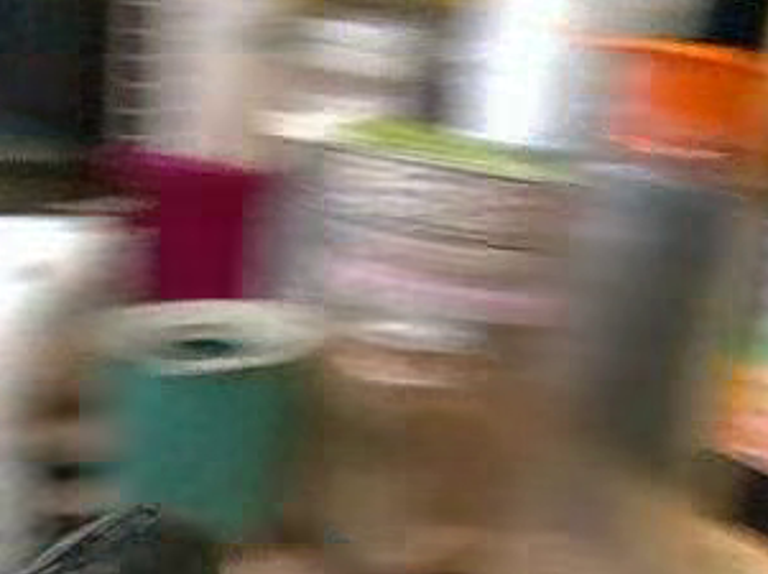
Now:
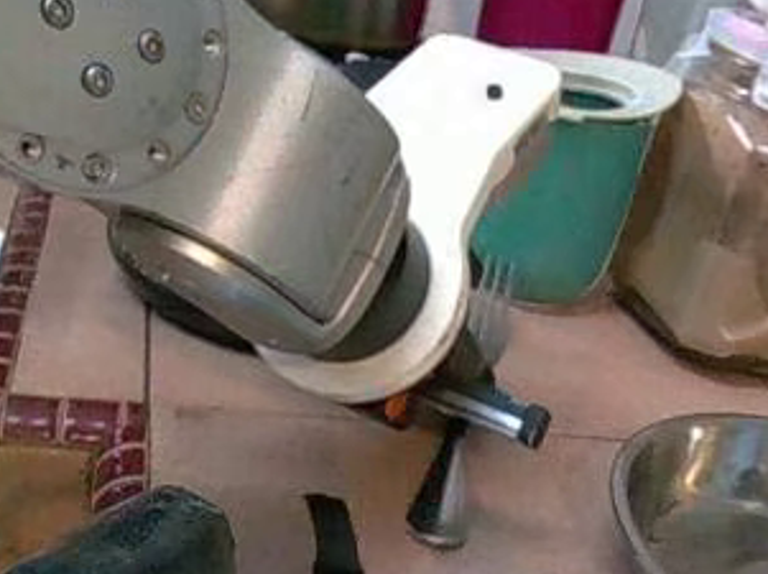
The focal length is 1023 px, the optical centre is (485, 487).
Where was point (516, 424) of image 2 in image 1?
out of view
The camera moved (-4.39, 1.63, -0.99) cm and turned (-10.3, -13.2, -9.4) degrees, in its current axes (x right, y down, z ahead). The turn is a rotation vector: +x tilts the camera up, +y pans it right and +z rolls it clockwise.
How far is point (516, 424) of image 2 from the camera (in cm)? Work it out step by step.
Match in image 1: out of view, so can't triangulate
Depth by eye ≈ 30.9 cm
